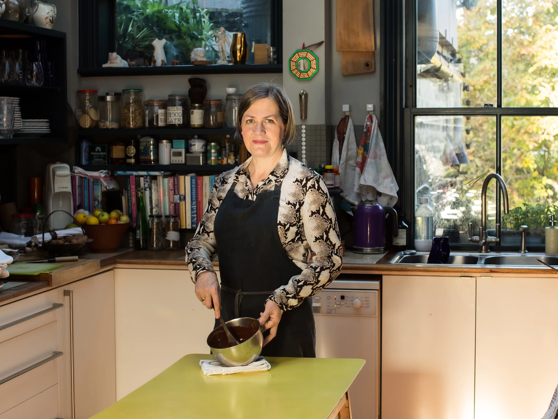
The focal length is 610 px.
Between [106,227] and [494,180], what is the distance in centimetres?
212

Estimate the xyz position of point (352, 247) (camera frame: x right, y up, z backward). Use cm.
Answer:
(41, -21, -340)

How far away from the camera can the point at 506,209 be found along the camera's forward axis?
310 cm

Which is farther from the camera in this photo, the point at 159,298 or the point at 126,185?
the point at 126,185

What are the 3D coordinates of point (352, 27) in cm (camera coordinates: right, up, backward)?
(41, 100, -334)

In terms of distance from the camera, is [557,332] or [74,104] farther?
[74,104]

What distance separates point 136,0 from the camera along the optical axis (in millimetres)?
3582

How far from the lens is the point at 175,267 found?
297 cm

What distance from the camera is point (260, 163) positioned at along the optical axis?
196 centimetres

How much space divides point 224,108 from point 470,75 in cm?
139

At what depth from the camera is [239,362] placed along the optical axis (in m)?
1.59

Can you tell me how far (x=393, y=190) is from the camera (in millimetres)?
3283

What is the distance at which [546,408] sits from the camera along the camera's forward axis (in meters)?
2.67

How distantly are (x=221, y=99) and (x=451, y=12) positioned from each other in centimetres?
137

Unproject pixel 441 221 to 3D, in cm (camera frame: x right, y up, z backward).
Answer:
(93, -7, -345)

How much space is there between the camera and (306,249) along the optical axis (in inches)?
76.4

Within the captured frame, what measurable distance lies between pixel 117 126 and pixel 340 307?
169 centimetres

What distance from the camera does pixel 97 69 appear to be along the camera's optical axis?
3.50m

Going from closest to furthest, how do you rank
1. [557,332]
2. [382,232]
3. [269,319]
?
[269,319] < [557,332] < [382,232]

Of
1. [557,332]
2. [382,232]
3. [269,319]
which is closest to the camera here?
[269,319]

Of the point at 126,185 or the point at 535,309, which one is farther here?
the point at 126,185

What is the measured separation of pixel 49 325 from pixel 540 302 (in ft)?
6.93

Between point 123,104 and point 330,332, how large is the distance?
5.81 feet
